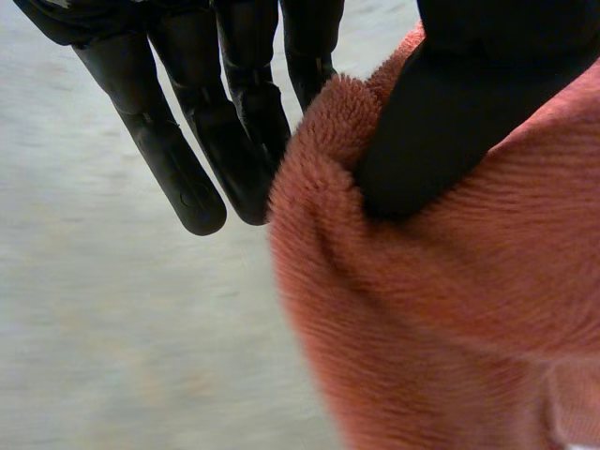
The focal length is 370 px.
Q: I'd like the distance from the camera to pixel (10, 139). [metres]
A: 0.634 metres
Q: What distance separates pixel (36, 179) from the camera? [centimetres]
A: 61.8 centimetres
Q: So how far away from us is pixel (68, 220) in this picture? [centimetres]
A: 60.2 centimetres
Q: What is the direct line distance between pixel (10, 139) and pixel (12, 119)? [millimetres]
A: 40 millimetres
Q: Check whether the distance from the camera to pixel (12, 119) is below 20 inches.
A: no
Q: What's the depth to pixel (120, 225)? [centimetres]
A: 60.9 centimetres
